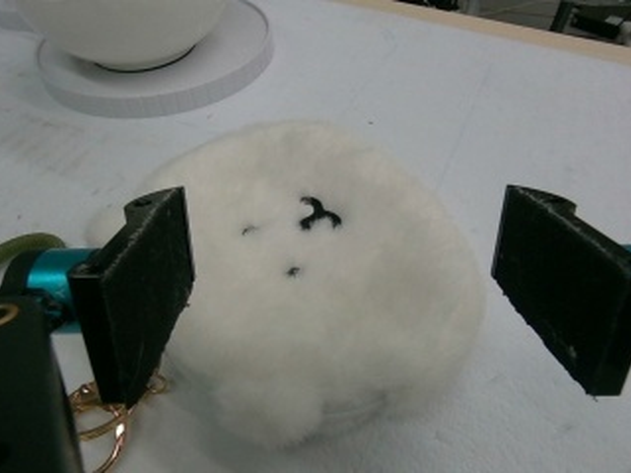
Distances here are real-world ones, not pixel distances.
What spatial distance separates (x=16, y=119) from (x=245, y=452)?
10.03 inches

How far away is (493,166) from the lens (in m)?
0.235

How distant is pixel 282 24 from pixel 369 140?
164 millimetres

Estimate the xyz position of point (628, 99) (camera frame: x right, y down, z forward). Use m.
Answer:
(0.200, -0.088, 0.275)

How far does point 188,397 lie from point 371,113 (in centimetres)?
19.4

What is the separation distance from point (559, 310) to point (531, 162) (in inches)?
6.89

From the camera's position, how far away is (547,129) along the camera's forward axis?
25.6 cm

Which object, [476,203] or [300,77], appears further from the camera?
[300,77]

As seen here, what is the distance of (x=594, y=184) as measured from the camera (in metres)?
0.226

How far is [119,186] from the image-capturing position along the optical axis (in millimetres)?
228

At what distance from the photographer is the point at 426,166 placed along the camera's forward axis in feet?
0.773

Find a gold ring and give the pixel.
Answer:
(99, 414)

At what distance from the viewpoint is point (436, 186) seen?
0.741 feet

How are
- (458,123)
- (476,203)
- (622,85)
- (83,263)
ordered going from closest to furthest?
1. (83,263)
2. (476,203)
3. (458,123)
4. (622,85)

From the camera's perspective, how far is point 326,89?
28.5 cm

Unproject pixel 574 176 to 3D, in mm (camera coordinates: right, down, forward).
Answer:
(138, -32, 229)

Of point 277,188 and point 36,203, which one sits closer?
point 277,188

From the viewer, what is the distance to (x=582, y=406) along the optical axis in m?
0.153
